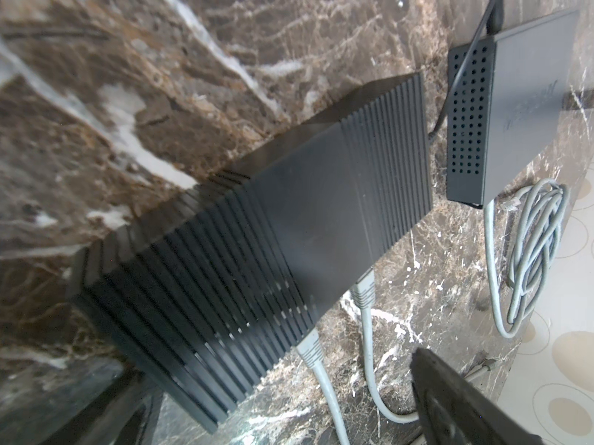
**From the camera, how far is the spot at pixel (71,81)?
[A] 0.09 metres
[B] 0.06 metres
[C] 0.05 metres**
B

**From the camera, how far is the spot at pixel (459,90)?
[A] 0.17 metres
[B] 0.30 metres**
A

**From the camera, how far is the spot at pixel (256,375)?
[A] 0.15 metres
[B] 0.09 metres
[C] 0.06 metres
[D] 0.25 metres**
B

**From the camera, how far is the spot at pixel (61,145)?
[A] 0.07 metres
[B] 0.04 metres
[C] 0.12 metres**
A

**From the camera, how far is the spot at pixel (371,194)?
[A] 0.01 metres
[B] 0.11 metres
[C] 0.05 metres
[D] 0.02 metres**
B

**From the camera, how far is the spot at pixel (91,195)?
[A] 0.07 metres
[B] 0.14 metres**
A

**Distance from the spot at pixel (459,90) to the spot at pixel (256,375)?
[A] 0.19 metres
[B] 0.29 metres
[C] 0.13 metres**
A

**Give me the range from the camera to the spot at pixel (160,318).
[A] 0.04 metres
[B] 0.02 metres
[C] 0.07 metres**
C

